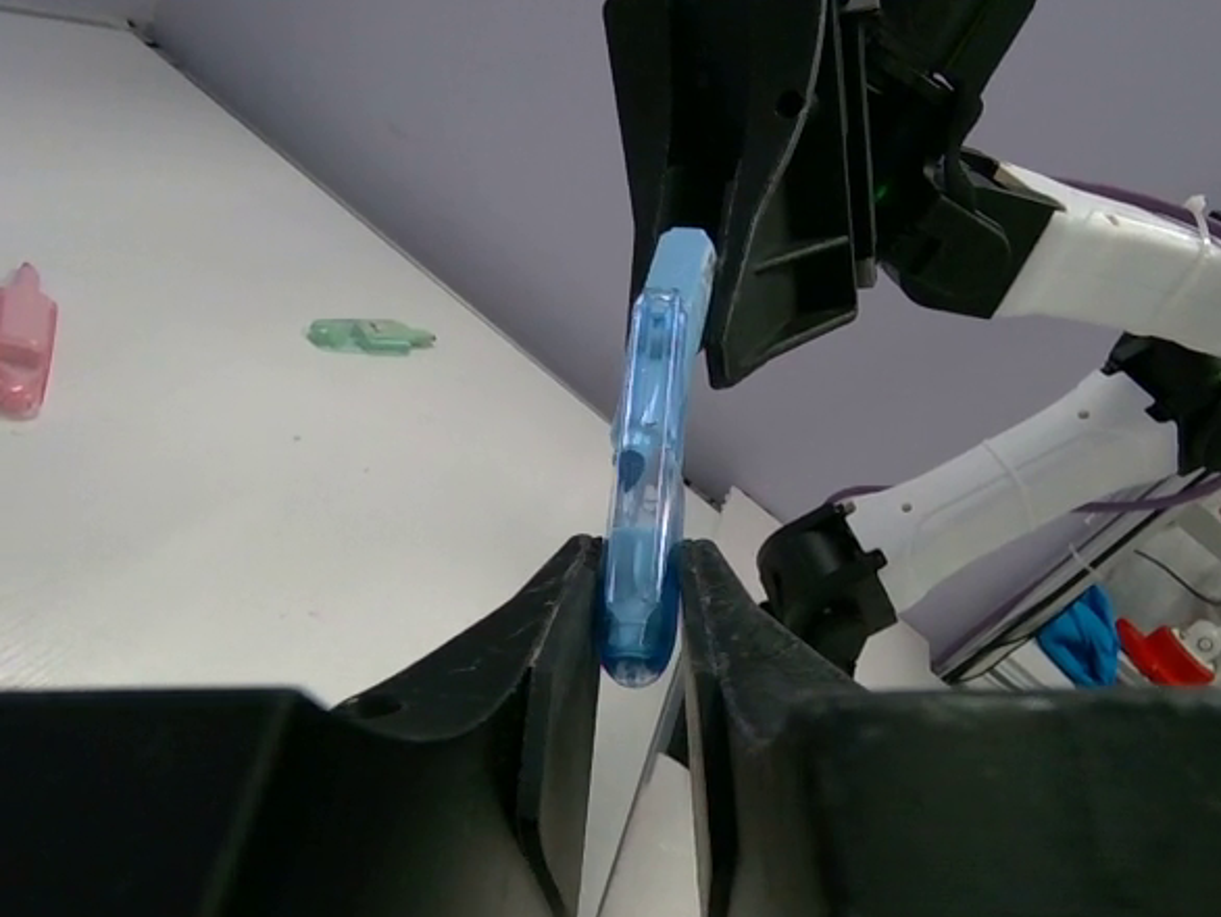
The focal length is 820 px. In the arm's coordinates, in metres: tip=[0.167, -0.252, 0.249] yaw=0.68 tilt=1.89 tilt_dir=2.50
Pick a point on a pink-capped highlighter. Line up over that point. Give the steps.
Pink-capped highlighter: at (26, 307)
Spot straight below the gripper: (640, 552)
Offset right in the image ≈ -0.238 m
Offset up in the image ≈ 0.273 m
Image right, in the arm's axes = (cos(yaw), sin(yaw)) = (cos(0.68), sin(0.68)) = (0.778, 0.629)
Image up, in the arm's axes = (-sin(yaw), cos(yaw)) = (-0.629, 0.778)
Move = offset right · image right + offset up · image up = -0.238 · (0.778, 0.629) + 0.273 · (-0.629, 0.778) = (-0.357, 0.063) m
New position = tip + move = (0.167, -0.252) + (-0.357, 0.063) = (-0.190, -0.189) m
Length of the move = √((-0.357)² + 0.063²) = 0.363 m
Already lined up (within 0.02 m)? 0.363 ≥ 0.02, so no
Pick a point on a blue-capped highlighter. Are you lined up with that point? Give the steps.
Blue-capped highlighter: at (640, 582)
Spot straight below the gripper: (640, 552)
Offset right in the image ≈ -0.003 m
Offset up in the image ≈ -0.015 m
Image right, in the arm's axes = (cos(yaw), sin(yaw)) = (cos(0.68), sin(0.68)) = (0.778, 0.629)
Image up, in the arm's axes = (-sin(yaw), cos(yaw)) = (-0.629, 0.778)
Move = offset right · image right + offset up · image up = -0.003 · (0.778, 0.629) + (-0.015) · (-0.629, 0.778) = (0.007, -0.014) m
New position = tip + move = (0.167, -0.252) + (0.007, -0.014) = (0.174, -0.266) m
Length of the move = √(0.007² + (-0.014)²) = 0.016 m
Lined up (within 0.02 m)? 0.016 < 0.02, so yes
